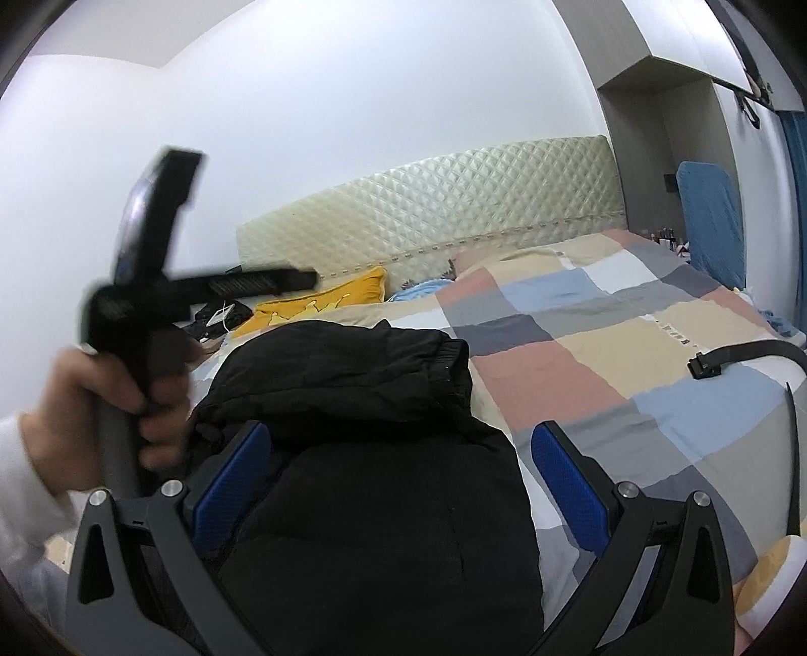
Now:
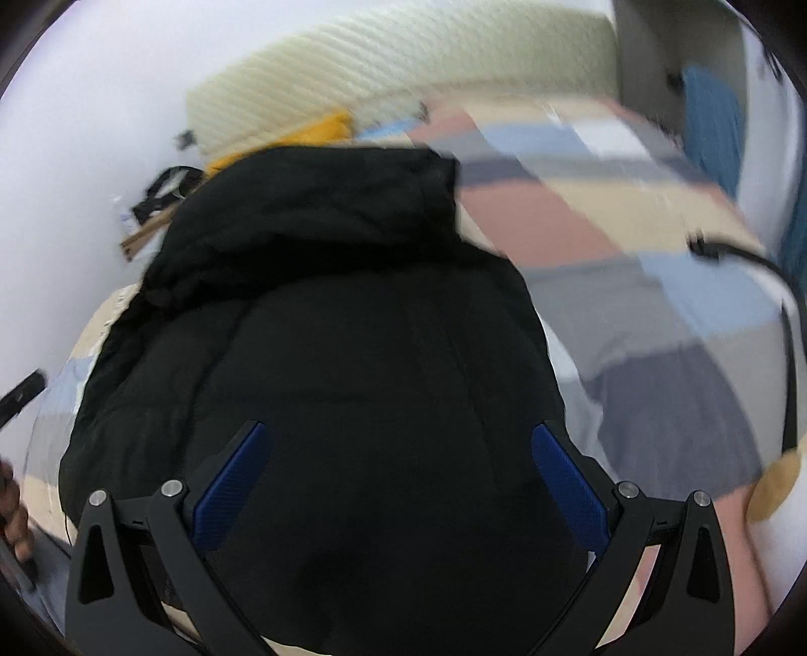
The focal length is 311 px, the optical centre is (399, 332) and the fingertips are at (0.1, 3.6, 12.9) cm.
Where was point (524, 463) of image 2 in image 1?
[496, 595]
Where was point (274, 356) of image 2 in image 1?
[306, 505]
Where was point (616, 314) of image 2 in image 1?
[606, 463]
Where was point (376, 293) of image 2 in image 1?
[392, 461]
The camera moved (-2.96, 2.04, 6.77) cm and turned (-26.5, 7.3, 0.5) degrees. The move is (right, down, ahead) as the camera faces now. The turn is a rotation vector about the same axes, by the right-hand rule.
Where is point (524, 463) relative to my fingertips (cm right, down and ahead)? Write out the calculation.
In image 1: (496, 595)
Lens distortion: too large to triangulate
Depth by eye ≈ 15.0 cm
Right of the camera ≈ 6.8 cm
Down from the camera ≈ 7.2 cm
From the fingertips = (right, down, depth) − fingertips = (6.8, 7.2, 15.0) − (0.1, 3.6, 12.9) = (6.7, 3.6, 2.1) cm
Would the fingertips close on that exact spot? no
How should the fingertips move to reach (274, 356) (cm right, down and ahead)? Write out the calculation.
In image 1: (306, 505)
Lens distortion: too large to triangulate
Depth by eye ≈ 23.4 cm
Right of the camera ≈ -10.0 cm
Down from the camera ≈ 1.9 cm
From the fingertips = (right, down, depth) − fingertips = (-10.0, 1.9, 23.4) − (0.1, 3.6, 12.9) = (-10.1, -1.7, 10.5) cm
Would the fingertips close on that exact spot? no
